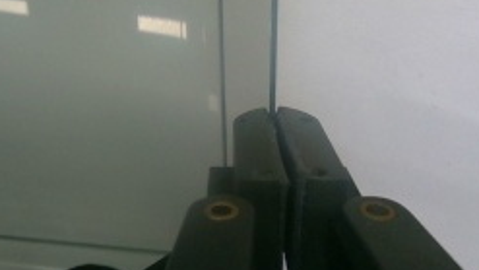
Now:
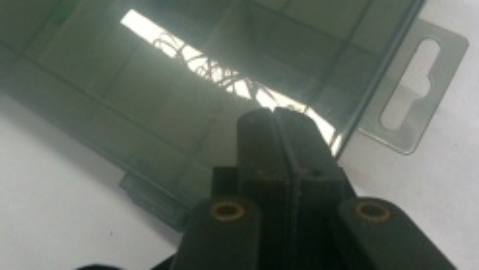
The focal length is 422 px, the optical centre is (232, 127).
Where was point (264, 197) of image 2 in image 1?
on the gripper
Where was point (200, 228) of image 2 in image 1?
on the gripper
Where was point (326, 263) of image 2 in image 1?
on the gripper
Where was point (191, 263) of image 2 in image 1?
on the gripper
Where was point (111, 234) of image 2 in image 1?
out of view
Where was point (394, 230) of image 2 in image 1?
on the gripper
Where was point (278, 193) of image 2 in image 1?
on the gripper
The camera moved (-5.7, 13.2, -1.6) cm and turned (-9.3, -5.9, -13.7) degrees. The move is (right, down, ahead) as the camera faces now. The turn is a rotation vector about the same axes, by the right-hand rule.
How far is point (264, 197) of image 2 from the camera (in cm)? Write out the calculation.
Same point in image 1: it moves with the camera, so can't triangulate
Depth: about 8.0 cm
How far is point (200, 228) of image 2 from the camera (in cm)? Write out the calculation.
Same point in image 1: it moves with the camera, so can't triangulate
Depth: about 7.0 cm
